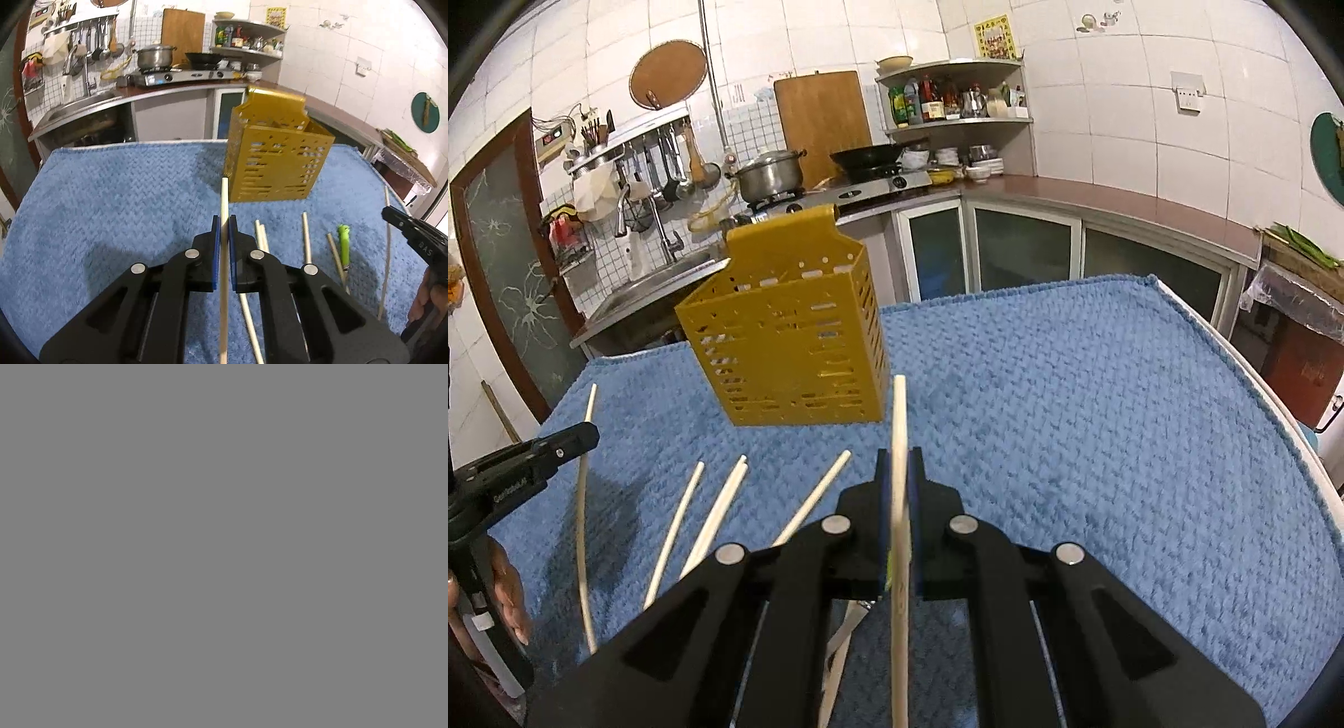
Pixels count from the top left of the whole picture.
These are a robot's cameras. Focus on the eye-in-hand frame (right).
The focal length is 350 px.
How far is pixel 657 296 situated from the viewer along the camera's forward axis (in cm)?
83.5

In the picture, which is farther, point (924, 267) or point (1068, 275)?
point (924, 267)

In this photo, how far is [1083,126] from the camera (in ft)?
3.549

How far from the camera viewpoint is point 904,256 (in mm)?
1246

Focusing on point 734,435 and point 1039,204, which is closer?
point 734,435

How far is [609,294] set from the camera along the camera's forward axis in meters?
1.138

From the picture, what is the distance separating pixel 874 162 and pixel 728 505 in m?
1.328

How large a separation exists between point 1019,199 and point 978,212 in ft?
0.777

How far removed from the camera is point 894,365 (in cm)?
34.5

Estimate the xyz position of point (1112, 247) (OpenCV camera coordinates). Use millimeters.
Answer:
(629, -350, 823)

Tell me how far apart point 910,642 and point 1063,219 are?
109.2cm

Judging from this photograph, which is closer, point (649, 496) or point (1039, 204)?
point (649, 496)

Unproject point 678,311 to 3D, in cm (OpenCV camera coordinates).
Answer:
(-17.3, -4.5, 23.2)

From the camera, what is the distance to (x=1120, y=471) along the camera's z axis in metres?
0.199

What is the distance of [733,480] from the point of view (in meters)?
0.244

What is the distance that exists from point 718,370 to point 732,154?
139.6 cm

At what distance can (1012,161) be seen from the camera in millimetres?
1527
